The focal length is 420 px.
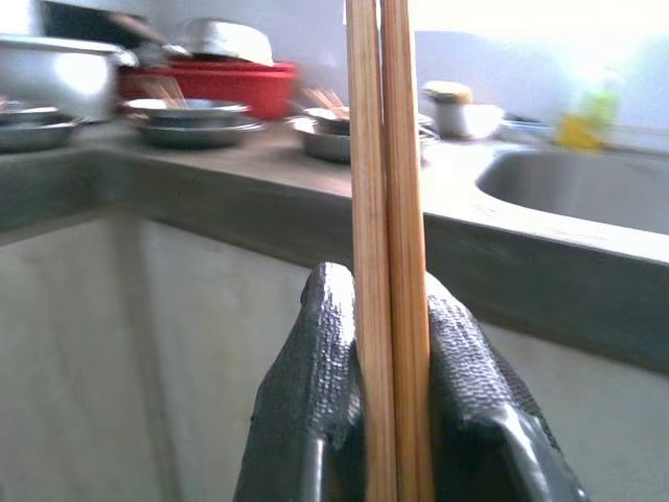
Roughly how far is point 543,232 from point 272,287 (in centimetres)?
26.6

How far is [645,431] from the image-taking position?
0.306 meters

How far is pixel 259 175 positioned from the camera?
1.261ft

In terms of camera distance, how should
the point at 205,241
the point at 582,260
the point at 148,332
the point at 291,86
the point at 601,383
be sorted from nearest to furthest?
the point at 582,260, the point at 601,383, the point at 205,241, the point at 148,332, the point at 291,86

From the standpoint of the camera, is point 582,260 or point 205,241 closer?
point 582,260

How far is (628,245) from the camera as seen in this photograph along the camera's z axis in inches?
10.17

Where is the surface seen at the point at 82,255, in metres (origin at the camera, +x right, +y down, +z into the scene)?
(-0.312, 0.012, 0.529)

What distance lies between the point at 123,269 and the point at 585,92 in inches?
28.43

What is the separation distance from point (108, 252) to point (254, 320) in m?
0.232

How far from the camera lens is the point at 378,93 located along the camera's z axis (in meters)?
0.074

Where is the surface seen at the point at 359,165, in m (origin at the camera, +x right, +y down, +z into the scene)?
(0.004, -0.014, 0.072)

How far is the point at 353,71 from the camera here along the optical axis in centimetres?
7.5

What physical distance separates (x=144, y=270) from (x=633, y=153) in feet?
2.409

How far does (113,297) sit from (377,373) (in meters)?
0.605

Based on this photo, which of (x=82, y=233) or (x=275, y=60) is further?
(x=275, y=60)

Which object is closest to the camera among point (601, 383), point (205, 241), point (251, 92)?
point (601, 383)

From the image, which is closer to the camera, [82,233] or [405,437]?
[405,437]

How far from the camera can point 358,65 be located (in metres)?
0.074

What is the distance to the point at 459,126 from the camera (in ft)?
2.304

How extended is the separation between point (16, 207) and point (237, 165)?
0.818ft

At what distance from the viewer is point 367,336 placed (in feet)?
0.215

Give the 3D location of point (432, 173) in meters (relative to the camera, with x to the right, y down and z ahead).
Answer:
(0.098, -0.072, 0.422)

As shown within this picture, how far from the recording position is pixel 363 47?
74mm
